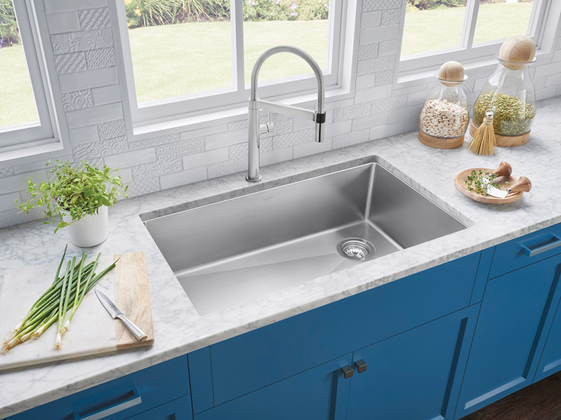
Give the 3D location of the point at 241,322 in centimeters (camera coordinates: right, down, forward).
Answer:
(-10, 29, 140)

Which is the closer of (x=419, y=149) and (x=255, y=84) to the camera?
(x=255, y=84)

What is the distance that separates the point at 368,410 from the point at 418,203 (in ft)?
2.47

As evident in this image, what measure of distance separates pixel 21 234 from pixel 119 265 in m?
0.40

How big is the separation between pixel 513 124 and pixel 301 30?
0.95 metres

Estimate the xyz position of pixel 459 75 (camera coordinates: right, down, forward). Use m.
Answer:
(0.71, -0.53, 2.19)

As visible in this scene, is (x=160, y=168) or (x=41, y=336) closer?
(x=41, y=336)

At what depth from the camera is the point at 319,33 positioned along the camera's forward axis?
2.19 m

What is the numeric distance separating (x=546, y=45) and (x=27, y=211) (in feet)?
7.99

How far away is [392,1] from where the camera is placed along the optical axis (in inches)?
83.0

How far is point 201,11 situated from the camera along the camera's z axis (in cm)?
191

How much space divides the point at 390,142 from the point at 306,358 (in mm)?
1101

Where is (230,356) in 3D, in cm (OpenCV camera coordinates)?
(-13, 39, 145)

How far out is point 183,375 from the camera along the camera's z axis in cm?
139

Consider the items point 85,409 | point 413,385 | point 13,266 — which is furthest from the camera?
point 413,385

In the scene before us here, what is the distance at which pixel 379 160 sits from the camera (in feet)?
7.32

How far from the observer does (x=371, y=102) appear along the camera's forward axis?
2.28 metres

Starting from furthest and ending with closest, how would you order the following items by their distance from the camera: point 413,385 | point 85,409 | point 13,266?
point 413,385, point 13,266, point 85,409

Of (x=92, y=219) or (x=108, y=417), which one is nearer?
(x=108, y=417)

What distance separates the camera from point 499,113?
2268mm

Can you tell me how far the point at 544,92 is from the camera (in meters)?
2.79

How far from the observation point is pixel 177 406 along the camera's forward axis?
143 centimetres

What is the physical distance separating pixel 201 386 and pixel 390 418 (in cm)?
85
